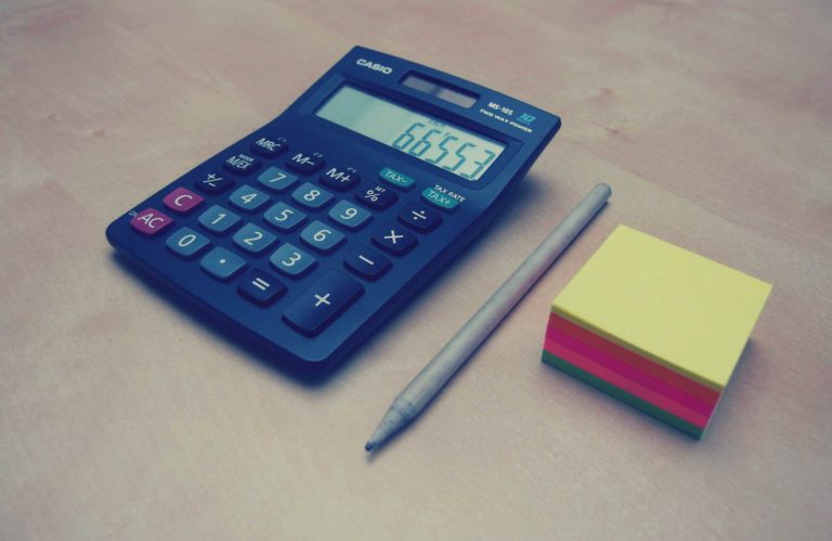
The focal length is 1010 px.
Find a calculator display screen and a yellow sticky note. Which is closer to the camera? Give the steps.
Calculator display screen: pixel (412, 133), depth ≈ 44.8 cm
Yellow sticky note: pixel (666, 304), depth ≈ 35.8 cm
Depths: 35.8 < 44.8
Closer: yellow sticky note
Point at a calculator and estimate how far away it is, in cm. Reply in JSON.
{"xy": [337, 206], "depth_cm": 41.2}
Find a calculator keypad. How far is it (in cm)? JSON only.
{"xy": [297, 224], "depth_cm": 40.7}
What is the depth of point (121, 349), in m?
0.385
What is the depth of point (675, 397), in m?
0.349
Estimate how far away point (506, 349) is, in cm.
38.5
